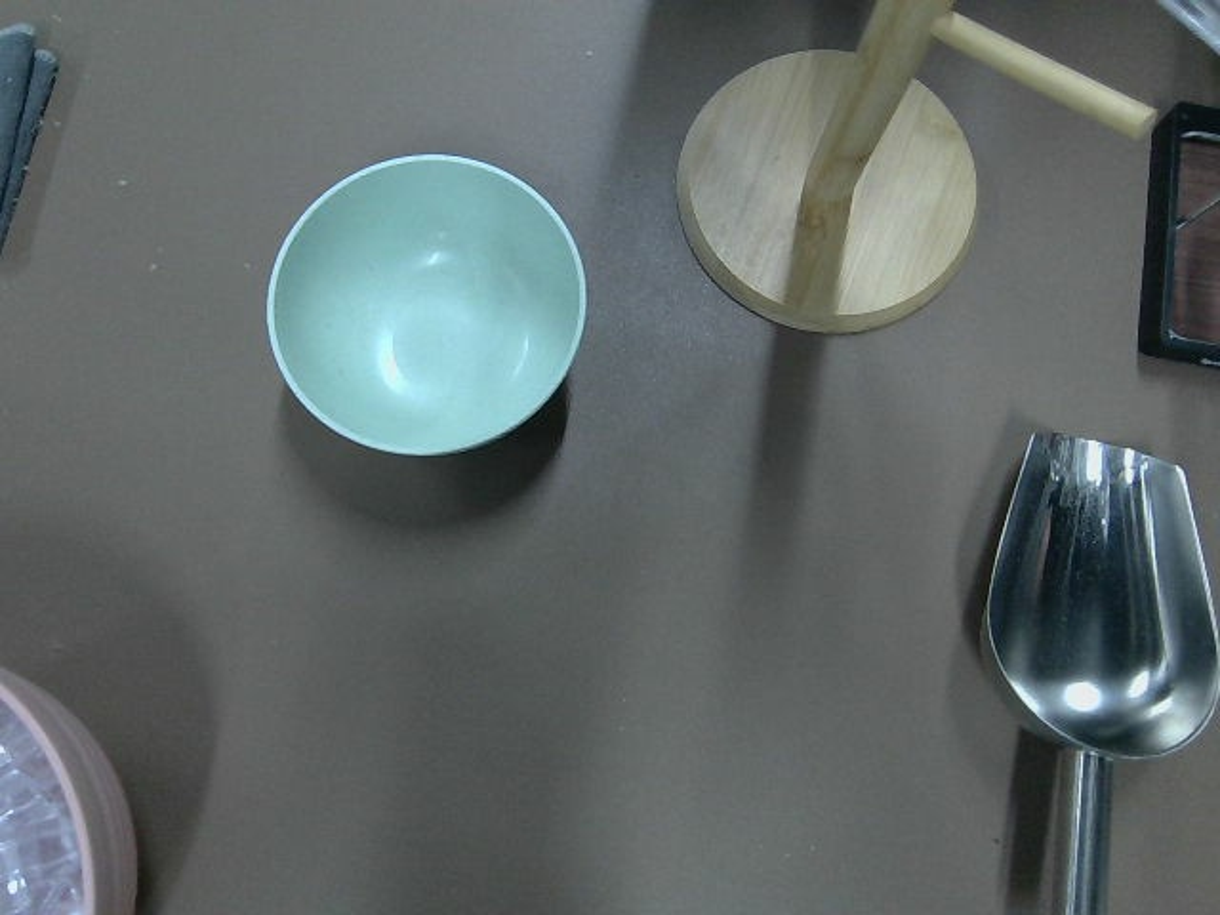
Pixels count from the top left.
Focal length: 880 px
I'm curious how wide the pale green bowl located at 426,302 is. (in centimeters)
13 cm
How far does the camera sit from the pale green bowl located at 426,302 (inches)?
17 in
